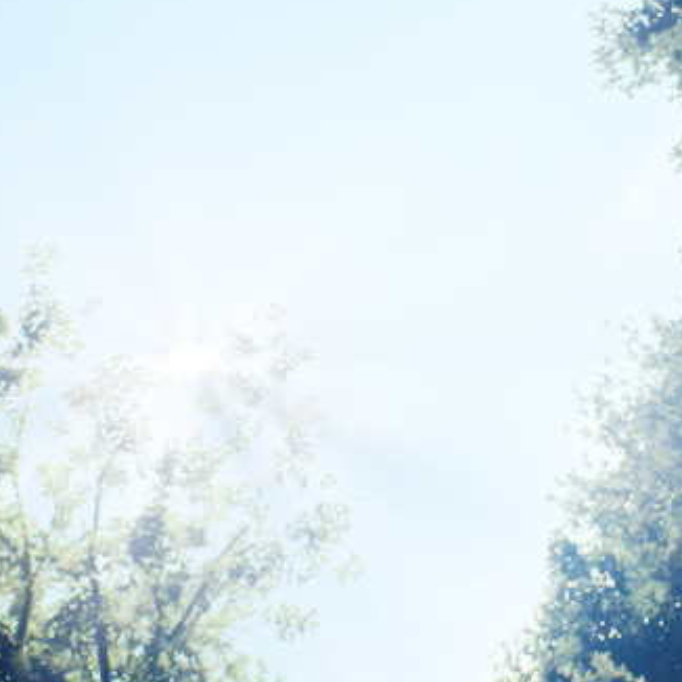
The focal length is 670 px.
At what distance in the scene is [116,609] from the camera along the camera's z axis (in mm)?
17763

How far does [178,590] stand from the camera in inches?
708

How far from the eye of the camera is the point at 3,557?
18.1 meters

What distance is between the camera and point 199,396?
64.8 ft

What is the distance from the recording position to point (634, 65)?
135ft

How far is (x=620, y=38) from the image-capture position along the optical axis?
124ft

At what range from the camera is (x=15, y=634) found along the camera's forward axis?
18.7m

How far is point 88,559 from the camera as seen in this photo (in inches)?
764
